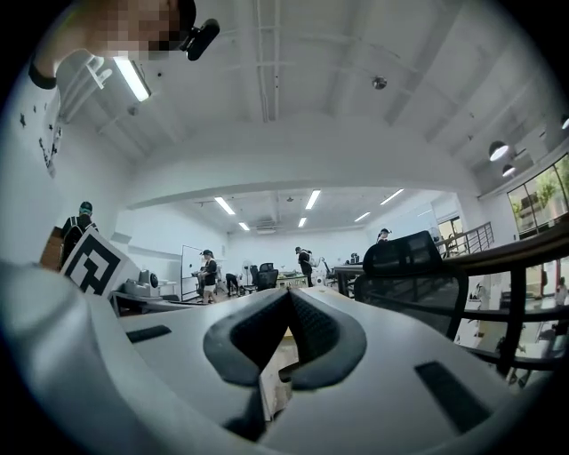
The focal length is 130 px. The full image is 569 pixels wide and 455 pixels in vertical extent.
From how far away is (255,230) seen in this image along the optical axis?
5628 millimetres

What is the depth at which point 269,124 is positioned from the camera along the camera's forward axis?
1.947 metres

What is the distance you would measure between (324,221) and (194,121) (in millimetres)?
5392

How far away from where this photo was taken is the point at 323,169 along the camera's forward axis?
1793 millimetres

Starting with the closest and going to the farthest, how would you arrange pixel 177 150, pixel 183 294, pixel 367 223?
pixel 177 150
pixel 183 294
pixel 367 223

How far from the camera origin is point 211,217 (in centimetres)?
477.4

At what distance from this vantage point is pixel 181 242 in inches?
131.83

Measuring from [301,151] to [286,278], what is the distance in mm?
2876

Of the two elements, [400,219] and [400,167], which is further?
[400,219]

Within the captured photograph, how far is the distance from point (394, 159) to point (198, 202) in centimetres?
508.1

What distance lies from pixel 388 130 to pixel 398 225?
3.611 meters

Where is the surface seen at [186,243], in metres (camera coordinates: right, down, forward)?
(-3.098, 0.615, 3.536)

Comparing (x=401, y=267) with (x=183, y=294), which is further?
(x=183, y=294)

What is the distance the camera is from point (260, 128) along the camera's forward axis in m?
1.922

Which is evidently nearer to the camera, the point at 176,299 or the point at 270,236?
the point at 176,299

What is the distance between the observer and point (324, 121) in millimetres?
2031

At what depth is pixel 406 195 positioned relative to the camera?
3906 millimetres

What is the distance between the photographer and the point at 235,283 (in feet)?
15.012

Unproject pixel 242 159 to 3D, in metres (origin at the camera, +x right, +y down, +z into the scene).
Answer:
(-0.646, -0.927, 1.769)

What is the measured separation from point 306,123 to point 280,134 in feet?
1.750

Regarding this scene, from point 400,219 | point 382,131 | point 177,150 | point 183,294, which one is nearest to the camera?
point 177,150

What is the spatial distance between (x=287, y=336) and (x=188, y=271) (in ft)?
12.687

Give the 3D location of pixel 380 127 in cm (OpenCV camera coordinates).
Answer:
(198.2, -204.4, 213.3)
